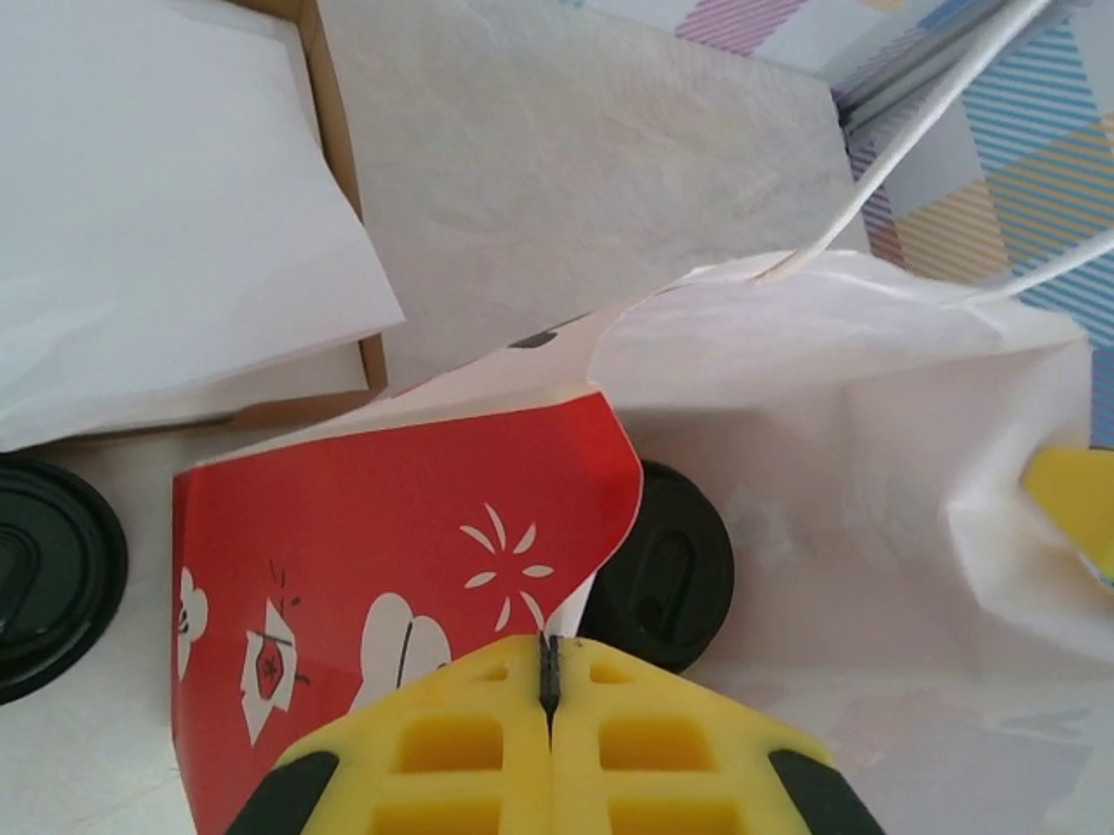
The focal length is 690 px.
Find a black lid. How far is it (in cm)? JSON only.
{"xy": [63, 548], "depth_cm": 26.2}
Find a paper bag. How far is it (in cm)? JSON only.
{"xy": [860, 418], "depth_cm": 24.9}
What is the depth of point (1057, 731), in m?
0.194
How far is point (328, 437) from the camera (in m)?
0.158
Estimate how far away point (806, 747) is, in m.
0.065
